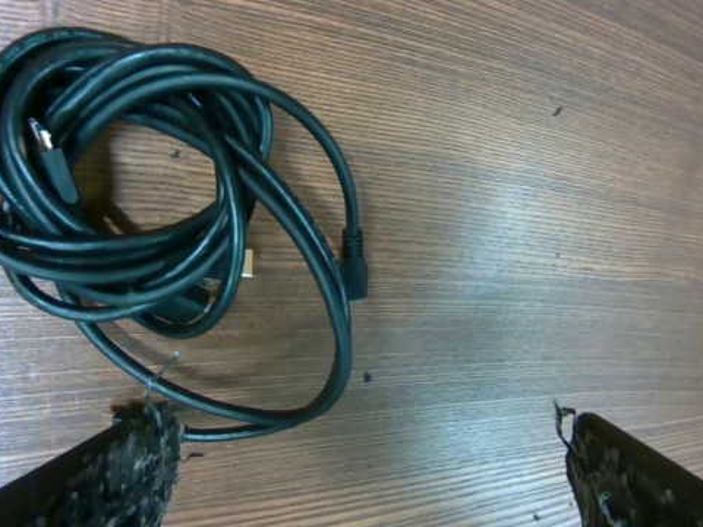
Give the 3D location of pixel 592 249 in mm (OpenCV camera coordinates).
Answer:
(156, -9, 298)

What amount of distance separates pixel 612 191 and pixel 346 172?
0.625 feet

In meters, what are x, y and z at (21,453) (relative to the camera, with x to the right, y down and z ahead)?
(-0.133, 0.077, 0.198)

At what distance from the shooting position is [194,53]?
16.2 cm

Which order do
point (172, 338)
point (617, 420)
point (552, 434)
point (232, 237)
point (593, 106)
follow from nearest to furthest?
point (232, 237)
point (172, 338)
point (593, 106)
point (552, 434)
point (617, 420)

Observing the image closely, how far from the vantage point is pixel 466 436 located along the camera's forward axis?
291mm

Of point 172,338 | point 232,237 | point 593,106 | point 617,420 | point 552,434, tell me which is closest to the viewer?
point 232,237

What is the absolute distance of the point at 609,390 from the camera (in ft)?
1.109

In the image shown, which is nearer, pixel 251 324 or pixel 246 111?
pixel 246 111

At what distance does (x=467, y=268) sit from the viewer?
10.35 inches

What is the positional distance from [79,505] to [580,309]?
1.000 feet

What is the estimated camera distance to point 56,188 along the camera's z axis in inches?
6.35

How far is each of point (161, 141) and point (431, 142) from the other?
0.124 metres

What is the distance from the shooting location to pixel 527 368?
0.299m

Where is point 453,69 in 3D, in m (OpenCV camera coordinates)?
(0.051, -0.096, 0.233)

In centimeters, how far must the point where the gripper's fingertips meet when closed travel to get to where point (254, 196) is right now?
11.4

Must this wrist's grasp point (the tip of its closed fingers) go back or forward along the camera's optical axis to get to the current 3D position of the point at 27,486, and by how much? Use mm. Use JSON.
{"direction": "back", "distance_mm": 32}

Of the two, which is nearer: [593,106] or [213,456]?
[213,456]

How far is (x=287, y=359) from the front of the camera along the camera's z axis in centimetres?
23.3

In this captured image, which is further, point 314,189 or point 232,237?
point 314,189

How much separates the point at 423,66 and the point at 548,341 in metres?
0.188

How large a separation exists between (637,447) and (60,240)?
170 mm

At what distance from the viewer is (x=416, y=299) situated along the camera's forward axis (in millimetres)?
254

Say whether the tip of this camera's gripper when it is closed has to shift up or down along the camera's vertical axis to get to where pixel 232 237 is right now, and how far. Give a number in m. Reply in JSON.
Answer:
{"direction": "up", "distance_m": 0.043}

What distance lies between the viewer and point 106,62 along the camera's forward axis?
158 millimetres

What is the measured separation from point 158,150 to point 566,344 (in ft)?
0.876

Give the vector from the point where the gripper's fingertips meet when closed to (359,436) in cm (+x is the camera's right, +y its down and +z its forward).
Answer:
(0.0, 6.1, 16.5)
